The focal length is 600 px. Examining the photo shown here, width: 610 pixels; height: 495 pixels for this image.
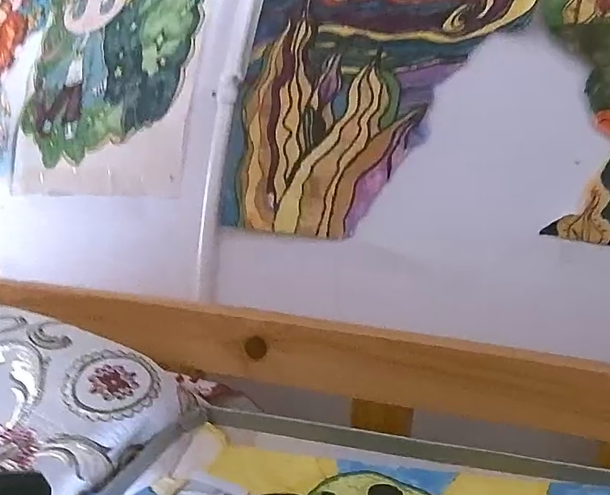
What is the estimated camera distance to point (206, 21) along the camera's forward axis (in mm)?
586

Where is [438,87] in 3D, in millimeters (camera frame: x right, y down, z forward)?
(107, -140, 497)

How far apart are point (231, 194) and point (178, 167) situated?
70mm

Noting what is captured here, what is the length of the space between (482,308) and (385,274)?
3.44 inches

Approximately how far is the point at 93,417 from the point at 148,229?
246mm

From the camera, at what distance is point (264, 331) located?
47.8cm

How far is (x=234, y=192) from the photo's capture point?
56.4cm

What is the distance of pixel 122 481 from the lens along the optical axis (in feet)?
1.220

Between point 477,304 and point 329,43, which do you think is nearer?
point 477,304

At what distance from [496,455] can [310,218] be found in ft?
0.854

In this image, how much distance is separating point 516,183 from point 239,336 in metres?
0.257

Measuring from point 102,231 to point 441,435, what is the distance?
41.4cm

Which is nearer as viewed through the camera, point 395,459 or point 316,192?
point 395,459

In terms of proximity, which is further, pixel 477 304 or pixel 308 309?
pixel 308 309

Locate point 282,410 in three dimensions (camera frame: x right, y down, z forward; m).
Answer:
(-0.020, 0.128, 0.471)

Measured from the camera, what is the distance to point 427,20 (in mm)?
502

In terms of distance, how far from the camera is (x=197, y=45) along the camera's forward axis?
1.931ft

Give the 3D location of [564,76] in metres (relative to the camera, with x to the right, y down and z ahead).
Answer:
(0.205, -0.151, 0.457)

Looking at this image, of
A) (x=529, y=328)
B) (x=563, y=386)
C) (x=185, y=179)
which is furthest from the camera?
(x=185, y=179)

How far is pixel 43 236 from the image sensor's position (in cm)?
66.5

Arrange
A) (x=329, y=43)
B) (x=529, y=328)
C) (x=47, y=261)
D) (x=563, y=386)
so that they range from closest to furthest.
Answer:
(x=563, y=386) < (x=529, y=328) < (x=329, y=43) < (x=47, y=261)

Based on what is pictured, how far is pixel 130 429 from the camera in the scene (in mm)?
409

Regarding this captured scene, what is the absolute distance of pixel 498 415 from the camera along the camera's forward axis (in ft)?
1.332
